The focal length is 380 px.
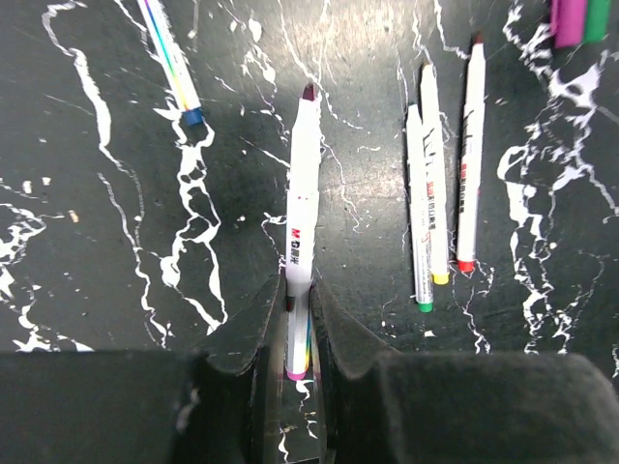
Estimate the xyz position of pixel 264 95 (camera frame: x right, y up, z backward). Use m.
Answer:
(-0.020, 0.074, -0.202)

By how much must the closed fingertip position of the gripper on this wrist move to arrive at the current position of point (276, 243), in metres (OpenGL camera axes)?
(-0.014, 0.014, -0.083)

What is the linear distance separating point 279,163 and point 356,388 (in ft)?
0.628

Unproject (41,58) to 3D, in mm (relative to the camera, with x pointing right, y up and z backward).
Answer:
(-133, 89, -190)

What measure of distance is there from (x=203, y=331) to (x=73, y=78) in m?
0.165

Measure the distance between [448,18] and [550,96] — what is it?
74 millimetres

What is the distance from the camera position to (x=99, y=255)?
0.753 feet

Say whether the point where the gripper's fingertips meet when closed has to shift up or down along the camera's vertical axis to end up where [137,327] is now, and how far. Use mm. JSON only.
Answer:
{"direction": "down", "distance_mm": 42}

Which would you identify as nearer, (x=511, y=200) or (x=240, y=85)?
(x=240, y=85)

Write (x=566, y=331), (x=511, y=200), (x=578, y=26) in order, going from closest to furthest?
(x=578, y=26)
(x=511, y=200)
(x=566, y=331)

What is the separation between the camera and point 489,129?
214mm

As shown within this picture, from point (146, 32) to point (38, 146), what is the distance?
0.087m

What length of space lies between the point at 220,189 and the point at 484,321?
0.197 m

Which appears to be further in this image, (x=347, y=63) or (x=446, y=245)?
(x=446, y=245)

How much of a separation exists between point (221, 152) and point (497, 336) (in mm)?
225

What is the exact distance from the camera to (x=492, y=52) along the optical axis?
0.655 ft

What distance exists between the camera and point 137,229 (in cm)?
22.5

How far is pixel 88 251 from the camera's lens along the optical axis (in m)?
0.228

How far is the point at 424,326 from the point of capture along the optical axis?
260 mm

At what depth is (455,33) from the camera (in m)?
0.195

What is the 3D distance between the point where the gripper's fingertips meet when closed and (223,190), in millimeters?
94

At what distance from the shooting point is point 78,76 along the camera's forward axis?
0.194m

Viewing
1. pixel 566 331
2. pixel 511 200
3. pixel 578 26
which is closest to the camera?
pixel 578 26

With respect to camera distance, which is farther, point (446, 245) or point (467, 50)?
point (446, 245)

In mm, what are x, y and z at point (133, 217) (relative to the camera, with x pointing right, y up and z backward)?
(-99, 10, -222)

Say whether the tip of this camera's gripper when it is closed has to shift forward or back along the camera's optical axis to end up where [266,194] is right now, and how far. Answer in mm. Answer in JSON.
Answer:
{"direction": "forward", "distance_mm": 72}

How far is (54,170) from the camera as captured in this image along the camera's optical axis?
21.0 cm
